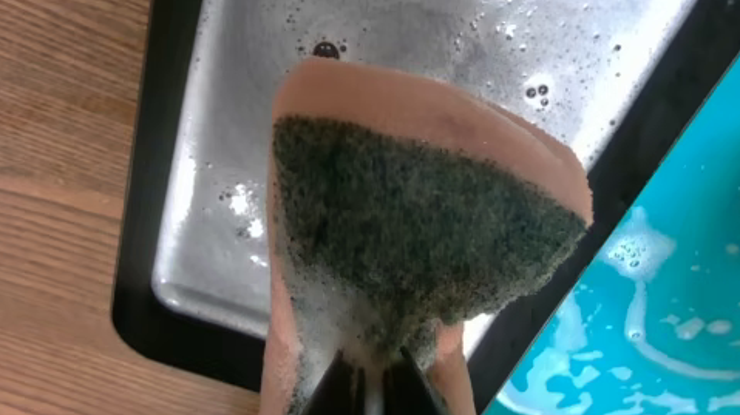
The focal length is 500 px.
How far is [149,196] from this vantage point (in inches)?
8.72

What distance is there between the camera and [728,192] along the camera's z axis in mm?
220

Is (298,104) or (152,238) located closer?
(298,104)

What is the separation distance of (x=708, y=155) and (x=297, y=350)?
20.0 centimetres

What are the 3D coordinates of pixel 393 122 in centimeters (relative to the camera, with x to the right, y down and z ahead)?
(0.4, -1.5, 9.0)

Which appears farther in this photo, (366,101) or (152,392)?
(152,392)

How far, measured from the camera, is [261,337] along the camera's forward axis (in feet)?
0.913

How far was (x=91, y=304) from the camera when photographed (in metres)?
0.294

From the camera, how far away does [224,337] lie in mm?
273

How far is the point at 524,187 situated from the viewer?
0.318 feet

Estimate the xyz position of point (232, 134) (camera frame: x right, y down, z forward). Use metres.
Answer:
(-0.061, -0.032, 0.223)

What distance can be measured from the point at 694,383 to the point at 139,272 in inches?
11.86

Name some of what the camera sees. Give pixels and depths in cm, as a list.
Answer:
- soapy sponge (416, 222): 9.2 cm
- grey metal tray (386, 6): 19.1 cm
- turquoise tray (712, 317): 25.3 cm

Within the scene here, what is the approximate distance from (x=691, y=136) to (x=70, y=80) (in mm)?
275

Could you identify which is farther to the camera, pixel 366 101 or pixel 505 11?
pixel 505 11

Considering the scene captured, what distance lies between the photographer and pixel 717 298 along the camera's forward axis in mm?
248

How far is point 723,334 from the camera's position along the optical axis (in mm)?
258

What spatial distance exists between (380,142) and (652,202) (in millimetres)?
186
